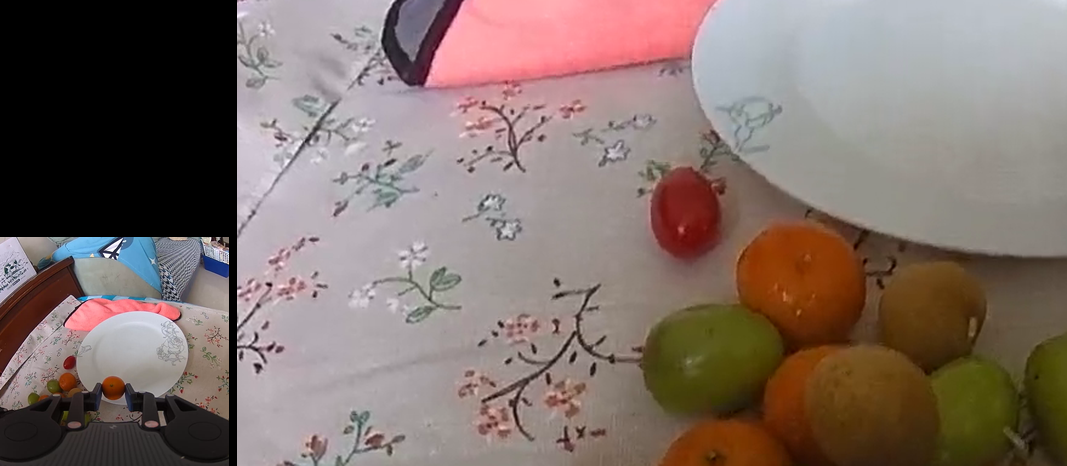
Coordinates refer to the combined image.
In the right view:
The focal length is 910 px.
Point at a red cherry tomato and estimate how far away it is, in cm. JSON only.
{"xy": [682, 211], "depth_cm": 25.9}
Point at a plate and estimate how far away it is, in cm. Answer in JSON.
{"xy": [929, 87], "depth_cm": 30.7}
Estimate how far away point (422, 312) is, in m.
0.259
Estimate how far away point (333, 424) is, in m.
0.236
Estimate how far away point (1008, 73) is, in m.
0.313
